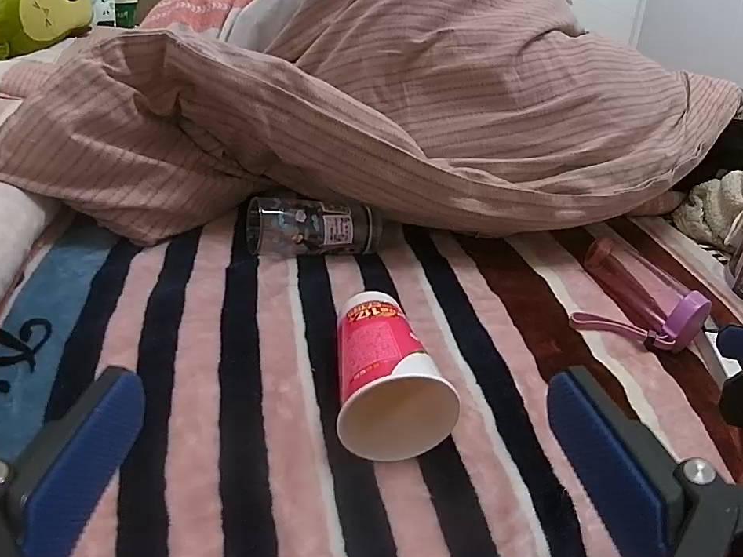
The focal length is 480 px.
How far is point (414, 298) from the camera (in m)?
0.484
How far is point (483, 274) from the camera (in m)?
0.527
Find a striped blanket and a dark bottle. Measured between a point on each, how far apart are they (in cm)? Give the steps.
Striped blanket: pixel (231, 404), depth ≈ 33.1 cm
Dark bottle: pixel (313, 226), depth ≈ 51.5 cm
Offset across the image ≈ 14.1 cm
Depth offset = 51.5 - 33.1 = 18.4 cm
Straight-line distance = √(offset across the image² + depth offset²) = √(14.1² + 18.4²) = 23.2 cm
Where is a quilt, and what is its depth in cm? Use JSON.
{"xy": [426, 107], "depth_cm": 58.1}
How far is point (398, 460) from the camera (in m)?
0.311
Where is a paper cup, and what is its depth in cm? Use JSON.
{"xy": [387, 368], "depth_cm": 29.4}
